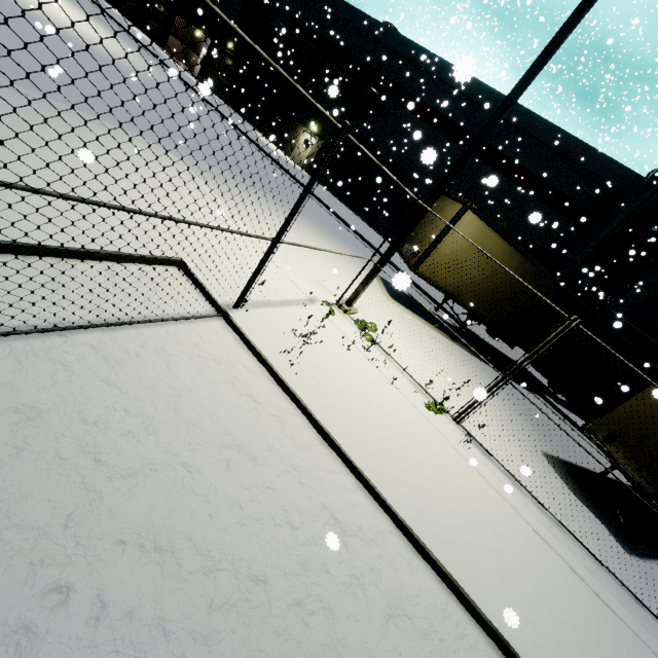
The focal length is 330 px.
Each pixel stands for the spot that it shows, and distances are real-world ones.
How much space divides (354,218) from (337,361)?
60.9 feet

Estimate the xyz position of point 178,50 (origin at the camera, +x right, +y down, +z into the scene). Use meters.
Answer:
(-15.89, -29.35, 34.72)

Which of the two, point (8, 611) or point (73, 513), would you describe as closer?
point (8, 611)

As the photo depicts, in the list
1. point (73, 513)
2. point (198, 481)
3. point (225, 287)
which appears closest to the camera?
point (73, 513)

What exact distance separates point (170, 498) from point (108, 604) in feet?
2.36

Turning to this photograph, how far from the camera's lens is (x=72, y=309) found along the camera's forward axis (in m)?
3.47

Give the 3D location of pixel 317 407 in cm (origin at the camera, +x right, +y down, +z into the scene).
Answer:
(-16, 106, 444)

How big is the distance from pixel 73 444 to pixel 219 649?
1.78 metres

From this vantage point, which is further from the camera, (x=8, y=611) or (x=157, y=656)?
(x=157, y=656)

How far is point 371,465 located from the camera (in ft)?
13.8

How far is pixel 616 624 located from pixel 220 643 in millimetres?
6014

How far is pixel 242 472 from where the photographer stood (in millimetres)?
3219

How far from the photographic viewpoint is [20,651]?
67.1 inches

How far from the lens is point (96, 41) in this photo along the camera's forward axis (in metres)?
16.4

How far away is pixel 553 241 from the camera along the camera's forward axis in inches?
783

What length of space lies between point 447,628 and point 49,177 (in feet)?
24.7

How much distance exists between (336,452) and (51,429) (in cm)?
289

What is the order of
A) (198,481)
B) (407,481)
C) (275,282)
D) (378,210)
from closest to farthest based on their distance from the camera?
(198,481) < (407,481) < (275,282) < (378,210)

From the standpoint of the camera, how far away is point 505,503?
5.52m

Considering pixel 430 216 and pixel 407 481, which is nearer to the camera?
pixel 407 481

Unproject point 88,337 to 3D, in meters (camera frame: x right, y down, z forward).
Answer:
(-2.43, 0.09, 3.33)

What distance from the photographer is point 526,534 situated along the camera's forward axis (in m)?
5.21

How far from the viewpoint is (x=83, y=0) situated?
26.5 m
